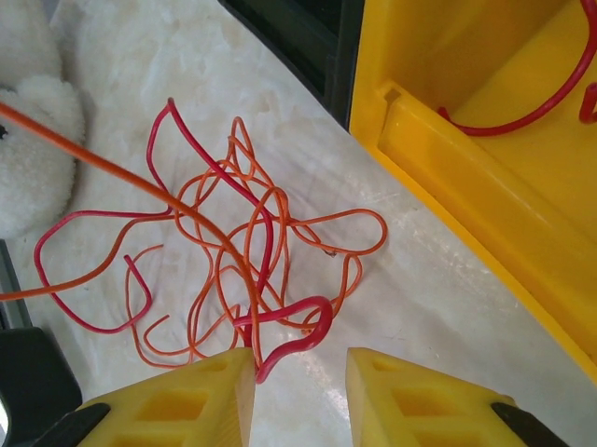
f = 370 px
**How far should I advance the hand so its fingertips are level with the yellow bin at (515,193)? [millimetres] No need to be exact.**
12 mm.

**How far should I advance the hand so its fingertips are level with the plush toy?
Options: 88 mm | 415 mm | 40 mm | 191 mm**
191 mm

**Is the tool tip left of the plush toy?
Options: No | Yes**
No

**Please say if the yellow bin is on the left or right of the tool.
Options: left | right**
right

**Is it an upward or downward move in the gripper's image to point at the yellow bin?
Options: down | up**
up

